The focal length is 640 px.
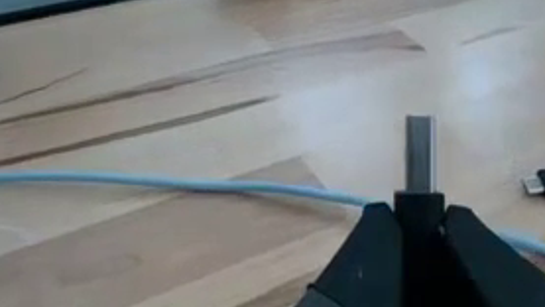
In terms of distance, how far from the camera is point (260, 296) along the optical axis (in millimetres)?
217

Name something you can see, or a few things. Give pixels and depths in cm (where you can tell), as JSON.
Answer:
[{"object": "USB plug", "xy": [418, 150], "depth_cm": 10.3}, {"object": "pale cable", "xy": [87, 178]}]

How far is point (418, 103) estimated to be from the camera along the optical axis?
0.305m

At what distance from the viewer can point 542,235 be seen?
0.232 metres

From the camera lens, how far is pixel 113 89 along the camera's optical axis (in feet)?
1.064

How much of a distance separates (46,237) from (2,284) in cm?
2.3

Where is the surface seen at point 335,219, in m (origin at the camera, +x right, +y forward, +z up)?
(0.024, 0.244, -0.025)

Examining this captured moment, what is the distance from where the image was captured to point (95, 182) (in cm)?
26.7

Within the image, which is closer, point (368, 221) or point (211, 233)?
point (368, 221)

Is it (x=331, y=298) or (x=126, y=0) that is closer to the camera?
(x=331, y=298)

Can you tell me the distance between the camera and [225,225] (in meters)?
0.245

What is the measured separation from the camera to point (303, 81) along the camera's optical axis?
32.5 centimetres

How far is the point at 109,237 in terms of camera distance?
0.793ft

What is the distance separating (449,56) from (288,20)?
9.8 cm

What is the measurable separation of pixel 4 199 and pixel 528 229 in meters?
0.201

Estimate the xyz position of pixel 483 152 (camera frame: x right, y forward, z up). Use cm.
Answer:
(9.3, 27.4, 0.0)

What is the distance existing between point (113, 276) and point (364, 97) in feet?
0.481
